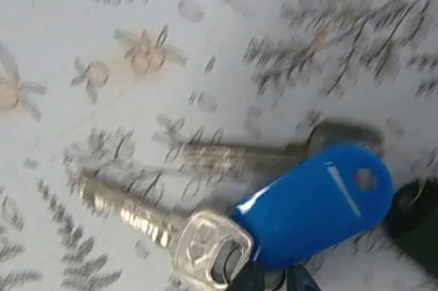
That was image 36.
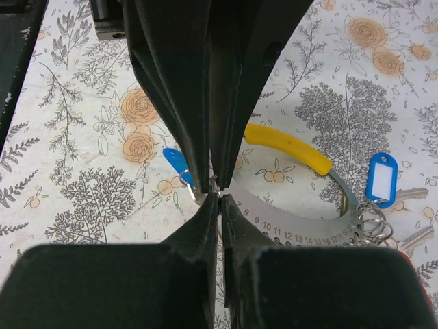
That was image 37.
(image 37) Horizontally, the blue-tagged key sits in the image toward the right.
